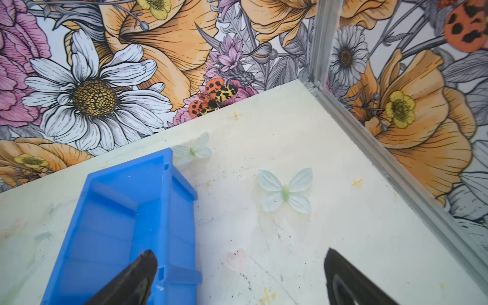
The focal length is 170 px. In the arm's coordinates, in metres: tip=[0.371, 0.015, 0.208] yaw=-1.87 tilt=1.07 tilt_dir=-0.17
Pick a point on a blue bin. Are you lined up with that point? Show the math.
Blue bin: at (133, 215)
Where the gripper would land if lowered vertically: (268, 273)
Gap right in the image ≈ -0.267 m
Gap up in the image ≈ 0.098 m
Image right, in the arm's axes = (cos(yaw), sin(yaw)) = (cos(-1.87), sin(-1.87)) = (-0.295, -0.956)
Image up, in the arm's axes = (-sin(yaw), cos(yaw)) = (0.956, -0.295)
Move = gap right · image right + gap up · image up = -0.267 · (-0.295, -0.956) + 0.098 · (0.956, -0.295) = (0.172, 0.226) m
New position = tip + move = (0.371, 0.015) + (0.172, 0.226) = (0.543, 0.241) m
Distance to move = √(0.172² + 0.226²) = 0.284 m
Lined up (within 0.02 m)? 0.284 ≥ 0.02, so no
